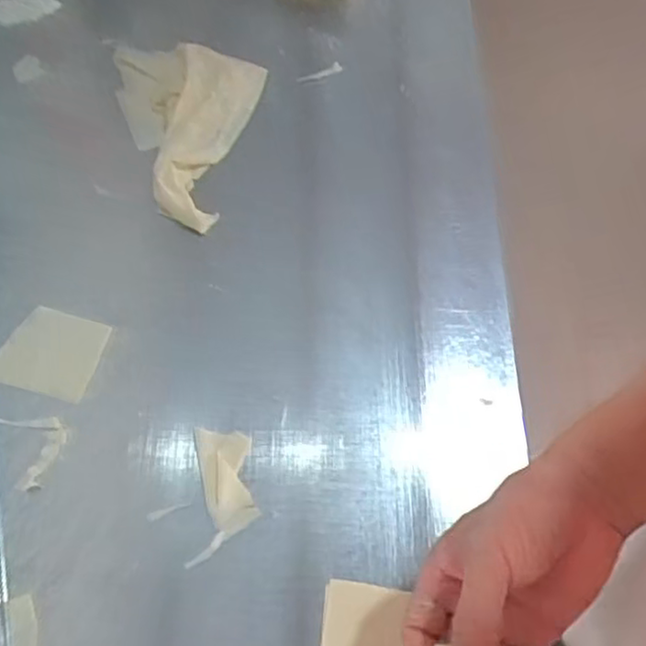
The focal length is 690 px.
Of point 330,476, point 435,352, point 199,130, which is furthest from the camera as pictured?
point 199,130

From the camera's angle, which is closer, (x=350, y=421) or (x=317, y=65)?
(x=350, y=421)

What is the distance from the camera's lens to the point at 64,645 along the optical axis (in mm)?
518

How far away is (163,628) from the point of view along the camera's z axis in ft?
1.728

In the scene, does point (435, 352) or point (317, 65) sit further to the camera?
point (317, 65)

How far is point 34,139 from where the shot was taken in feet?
2.353

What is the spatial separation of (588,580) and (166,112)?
57.5cm

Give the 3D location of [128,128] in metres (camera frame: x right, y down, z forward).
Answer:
(-0.201, -0.201, 0.718)

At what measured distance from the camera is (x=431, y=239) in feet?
2.232

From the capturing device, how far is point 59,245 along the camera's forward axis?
669mm

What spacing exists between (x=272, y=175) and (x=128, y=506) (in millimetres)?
342

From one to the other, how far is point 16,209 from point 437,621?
545 mm

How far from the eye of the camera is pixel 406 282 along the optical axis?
0.654 metres

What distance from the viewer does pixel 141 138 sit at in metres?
0.712

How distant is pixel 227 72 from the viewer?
28.84 inches

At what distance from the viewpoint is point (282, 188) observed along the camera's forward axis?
68.7cm

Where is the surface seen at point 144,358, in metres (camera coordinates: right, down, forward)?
(-0.160, 0.032, 0.619)

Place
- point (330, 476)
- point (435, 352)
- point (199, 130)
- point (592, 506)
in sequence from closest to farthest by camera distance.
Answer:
1. point (592, 506)
2. point (330, 476)
3. point (435, 352)
4. point (199, 130)

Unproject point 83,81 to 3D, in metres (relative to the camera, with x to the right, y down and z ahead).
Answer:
(-0.258, -0.260, 0.744)

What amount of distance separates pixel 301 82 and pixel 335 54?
2.00 inches

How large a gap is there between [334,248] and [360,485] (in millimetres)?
224

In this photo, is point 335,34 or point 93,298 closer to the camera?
point 93,298

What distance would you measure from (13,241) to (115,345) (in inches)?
6.31
